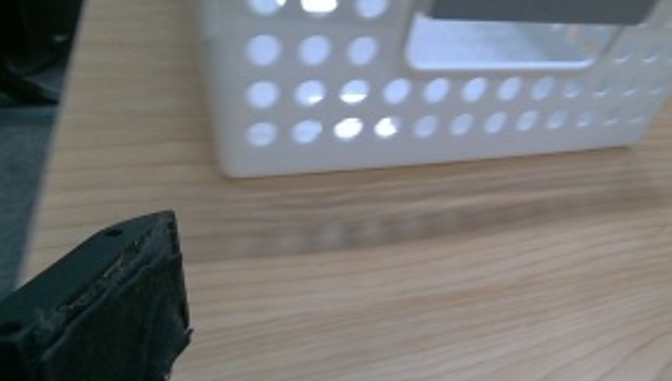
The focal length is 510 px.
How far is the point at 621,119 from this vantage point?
22.1 cm

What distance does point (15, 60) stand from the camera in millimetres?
1511

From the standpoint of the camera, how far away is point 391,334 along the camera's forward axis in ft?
0.504

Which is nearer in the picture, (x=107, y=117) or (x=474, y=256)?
(x=474, y=256)

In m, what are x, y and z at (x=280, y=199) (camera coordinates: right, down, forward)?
(-0.020, 0.004, 0.193)

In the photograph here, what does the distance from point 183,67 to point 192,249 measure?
115 mm

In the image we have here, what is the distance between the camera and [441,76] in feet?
0.593

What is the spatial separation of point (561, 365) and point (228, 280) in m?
0.108

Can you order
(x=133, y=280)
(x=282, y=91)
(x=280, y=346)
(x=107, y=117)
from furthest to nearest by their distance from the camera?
(x=107, y=117), (x=282, y=91), (x=280, y=346), (x=133, y=280)

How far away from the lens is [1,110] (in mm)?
1451

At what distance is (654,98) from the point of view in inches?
8.46

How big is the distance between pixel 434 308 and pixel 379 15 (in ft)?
0.307

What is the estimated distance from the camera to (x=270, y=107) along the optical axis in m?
0.176

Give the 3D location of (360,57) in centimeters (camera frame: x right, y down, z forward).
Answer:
(0.8, -4.3, 16.8)

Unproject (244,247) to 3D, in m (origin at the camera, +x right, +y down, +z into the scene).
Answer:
(-0.030, 0.019, 0.175)

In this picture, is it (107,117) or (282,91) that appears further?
(107,117)

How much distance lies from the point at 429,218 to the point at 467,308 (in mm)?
42

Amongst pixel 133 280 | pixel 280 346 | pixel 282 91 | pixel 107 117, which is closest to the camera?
pixel 133 280

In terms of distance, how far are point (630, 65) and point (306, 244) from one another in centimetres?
14.6

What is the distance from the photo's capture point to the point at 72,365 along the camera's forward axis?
0.061 m

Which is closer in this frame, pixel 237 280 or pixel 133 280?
pixel 133 280

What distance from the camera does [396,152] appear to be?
0.205 metres

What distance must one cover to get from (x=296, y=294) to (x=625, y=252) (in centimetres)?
12.8
